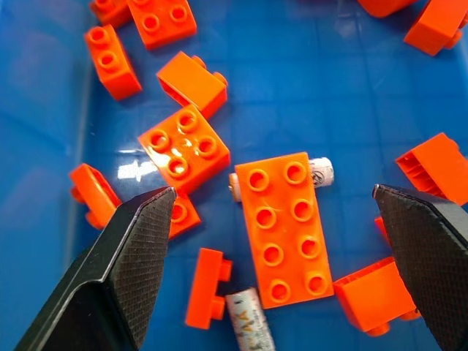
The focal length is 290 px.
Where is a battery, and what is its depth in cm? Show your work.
Pixel: (246, 312)
Edges: (234, 328), (264, 318)
Apparent size = sqrt((264 - 234)^2 + (328 - 318)^2) = 32 px
Real size: about 1.3 cm
Depth = focal length * real size / apparent size = 290 * 1.3 / 32 = 11.8 cm
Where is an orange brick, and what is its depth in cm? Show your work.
Pixel: (288, 248)
Edges: (271, 158), (299, 301)
Apparent size = sqrt((299 - 271)^2 + (301 - 158)^2) = 146 px
Real size: about 6.1 cm
Depth = focal length * real size / apparent size = 290 * 6.1 / 146 = 12.1 cm
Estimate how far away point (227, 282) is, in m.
0.13
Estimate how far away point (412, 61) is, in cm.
15.9
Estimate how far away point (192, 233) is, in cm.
13.8
